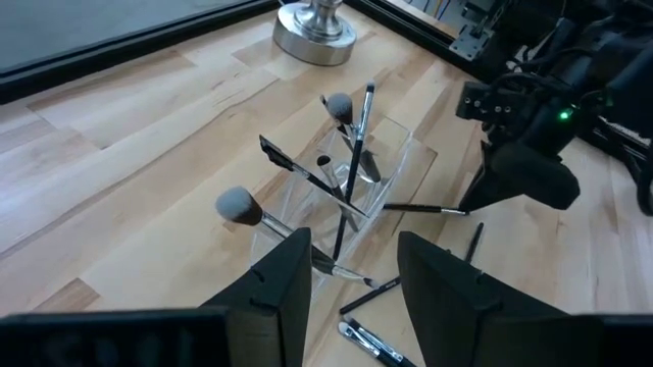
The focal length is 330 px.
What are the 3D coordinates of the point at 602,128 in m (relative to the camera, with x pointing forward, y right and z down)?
(0.598, 0.500, -0.105)

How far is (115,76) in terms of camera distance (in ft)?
1.19

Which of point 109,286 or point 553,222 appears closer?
point 109,286

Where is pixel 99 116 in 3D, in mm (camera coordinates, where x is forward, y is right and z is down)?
(322, -226, -69)

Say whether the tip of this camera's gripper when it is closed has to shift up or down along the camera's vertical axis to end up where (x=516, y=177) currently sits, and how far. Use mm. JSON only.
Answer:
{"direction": "up", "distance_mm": 26}

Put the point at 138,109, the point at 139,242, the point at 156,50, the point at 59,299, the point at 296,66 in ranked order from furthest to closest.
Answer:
the point at 296,66 > the point at 156,50 > the point at 138,109 > the point at 139,242 > the point at 59,299

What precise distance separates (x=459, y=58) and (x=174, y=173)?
1.822ft

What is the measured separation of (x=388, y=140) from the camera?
43.1 cm

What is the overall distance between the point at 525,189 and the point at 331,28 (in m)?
0.37

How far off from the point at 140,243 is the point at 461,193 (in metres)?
0.35

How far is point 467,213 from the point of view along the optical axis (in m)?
0.39

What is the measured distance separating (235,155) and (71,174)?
0.14 metres

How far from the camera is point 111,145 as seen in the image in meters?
0.31

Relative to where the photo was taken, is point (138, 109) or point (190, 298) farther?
point (138, 109)

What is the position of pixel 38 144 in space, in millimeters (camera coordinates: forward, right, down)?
(285, -254, -37)

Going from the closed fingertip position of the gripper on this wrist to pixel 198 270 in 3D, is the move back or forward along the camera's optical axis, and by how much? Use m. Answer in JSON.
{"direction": "forward", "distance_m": 0.149}

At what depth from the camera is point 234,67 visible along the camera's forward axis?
43.2 centimetres

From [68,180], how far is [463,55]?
25.12 inches

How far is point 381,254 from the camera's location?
317 mm

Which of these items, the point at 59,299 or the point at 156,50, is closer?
the point at 59,299

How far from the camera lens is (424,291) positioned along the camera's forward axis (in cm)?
8.4

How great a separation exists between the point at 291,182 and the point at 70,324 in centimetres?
30.5

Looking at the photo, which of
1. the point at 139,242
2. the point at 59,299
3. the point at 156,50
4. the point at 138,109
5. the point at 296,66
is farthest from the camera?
the point at 296,66

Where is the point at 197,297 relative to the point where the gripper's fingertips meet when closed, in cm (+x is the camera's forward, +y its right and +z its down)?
(13.7, -10.9, 6.4)

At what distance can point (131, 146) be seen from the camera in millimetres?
312

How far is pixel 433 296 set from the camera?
3.14 inches

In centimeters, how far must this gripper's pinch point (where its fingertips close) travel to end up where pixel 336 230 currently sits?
21.0
